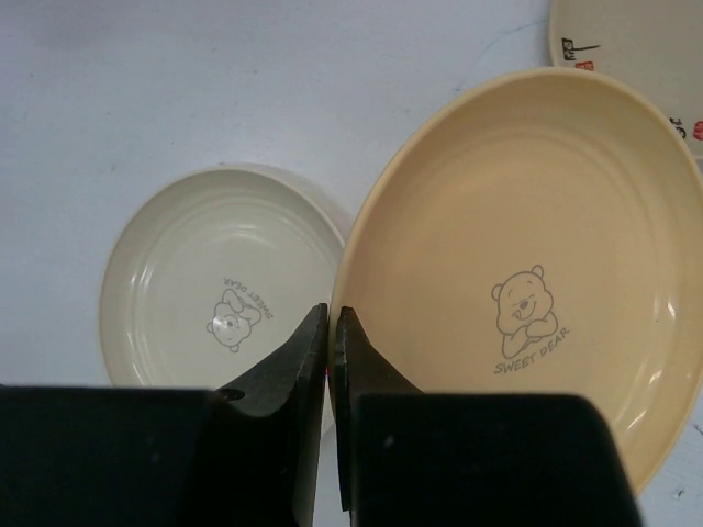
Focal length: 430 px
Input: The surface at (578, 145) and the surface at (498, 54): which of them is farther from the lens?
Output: surface at (498, 54)
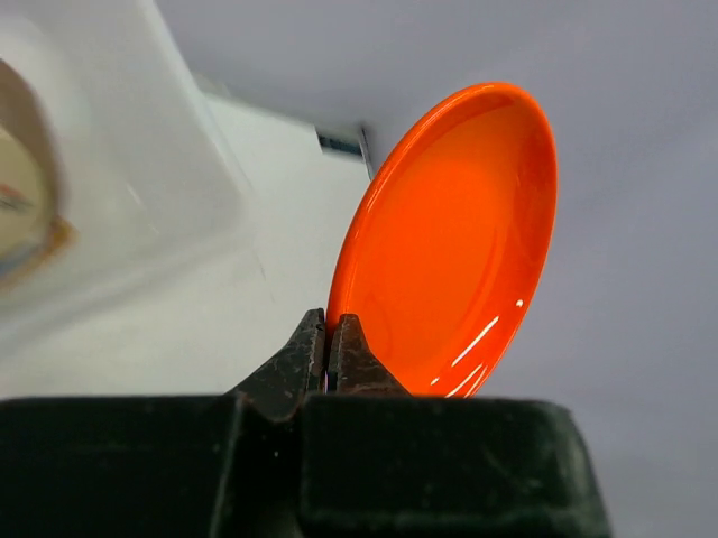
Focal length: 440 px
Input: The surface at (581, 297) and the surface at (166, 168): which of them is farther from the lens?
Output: surface at (581, 297)
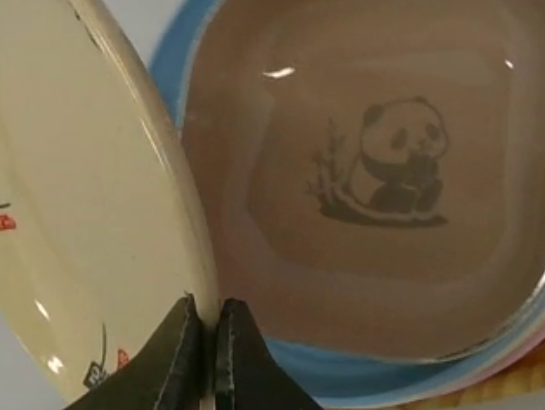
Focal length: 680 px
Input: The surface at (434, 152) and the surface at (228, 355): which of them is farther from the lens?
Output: surface at (434, 152)
